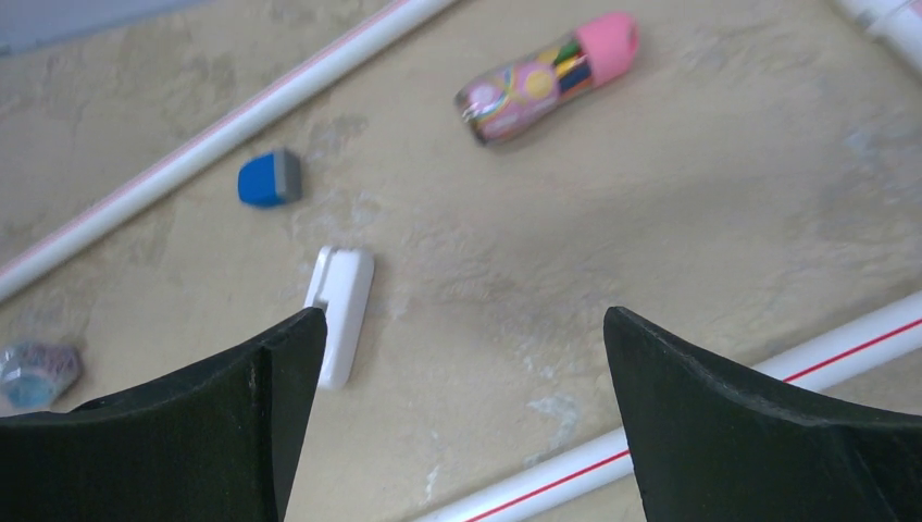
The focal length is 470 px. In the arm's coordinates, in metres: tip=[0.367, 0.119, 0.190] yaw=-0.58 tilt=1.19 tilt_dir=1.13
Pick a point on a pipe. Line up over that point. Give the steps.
Pipe: pixel (882, 336)
Spot straight below the gripper: (558, 359)
Gap right in the picture ≈ 0.171 m
Gap up in the picture ≈ 0.005 m
Picture right, in the arm's axes = (cos(yaw), sin(yaw)) = (cos(-0.58), sin(-0.58)) = (0.836, -0.548)
Picture up, in the arm's axes = (-sin(yaw), cos(yaw)) = (0.548, 0.836)
Move = gap right × picture right + gap up × picture up = 0.171 × (0.836, -0.548) + 0.005 × (0.548, 0.836) = (0.146, -0.090) m
Goal = tip + move = (0.367, 0.119) + (0.146, -0.090) = (0.513, 0.029) m
Distance to move = √(0.146² + (-0.090)²) = 0.172 m
Lined up already (within 0.02 m)? 0.172 ≥ 0.02, so no
